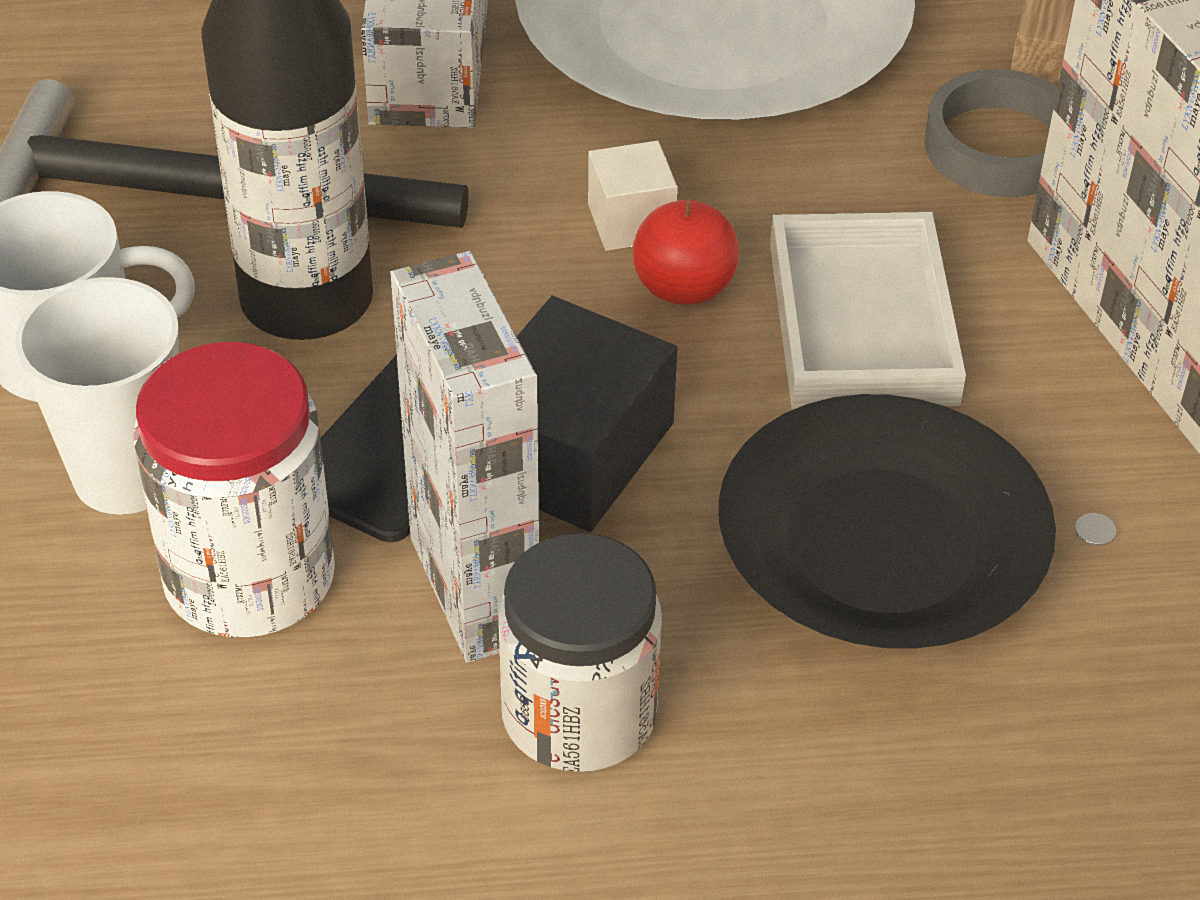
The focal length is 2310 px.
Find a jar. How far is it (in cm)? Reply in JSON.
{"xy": [235, 488], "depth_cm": 106.3}
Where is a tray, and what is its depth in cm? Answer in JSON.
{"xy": [865, 307], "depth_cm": 130.8}
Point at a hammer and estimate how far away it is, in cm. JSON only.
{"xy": [176, 169], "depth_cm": 135.2}
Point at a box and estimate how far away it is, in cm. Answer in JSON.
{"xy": [594, 406], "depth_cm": 117.4}
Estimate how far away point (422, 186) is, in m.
1.340
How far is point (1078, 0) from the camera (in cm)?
122.2
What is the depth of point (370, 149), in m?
1.401
